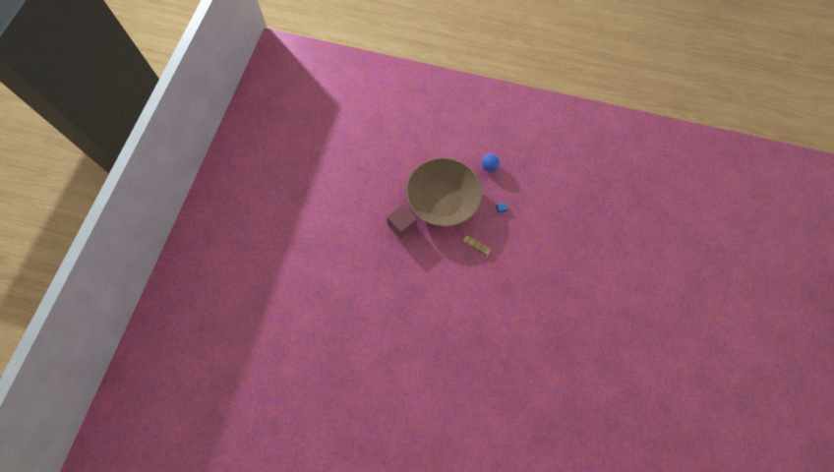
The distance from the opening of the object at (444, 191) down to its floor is 4 centimetres.
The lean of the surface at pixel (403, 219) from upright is 90°.
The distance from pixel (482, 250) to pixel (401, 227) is 18 centimetres.
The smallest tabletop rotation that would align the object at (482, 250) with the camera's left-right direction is 31°.
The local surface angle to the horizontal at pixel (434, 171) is 44°.
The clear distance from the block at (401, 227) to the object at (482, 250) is 10 centimetres.
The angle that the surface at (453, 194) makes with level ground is 0°.
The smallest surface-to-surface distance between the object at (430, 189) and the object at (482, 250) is 3 centimetres.
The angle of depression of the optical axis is 69°.
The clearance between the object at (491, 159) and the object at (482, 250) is 16 centimetres.
